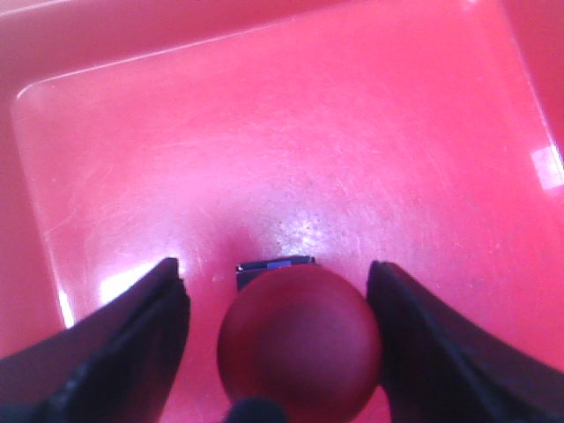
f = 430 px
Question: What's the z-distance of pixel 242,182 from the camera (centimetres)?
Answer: Approximately 18 cm

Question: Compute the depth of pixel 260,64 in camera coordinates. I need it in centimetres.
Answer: Approximately 19 cm

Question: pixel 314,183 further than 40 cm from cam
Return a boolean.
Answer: False

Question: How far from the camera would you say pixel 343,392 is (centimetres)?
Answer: Approximately 9 cm

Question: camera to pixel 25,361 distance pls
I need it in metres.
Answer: Approximately 0.07 m

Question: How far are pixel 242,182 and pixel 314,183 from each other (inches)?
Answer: Approximately 1 in

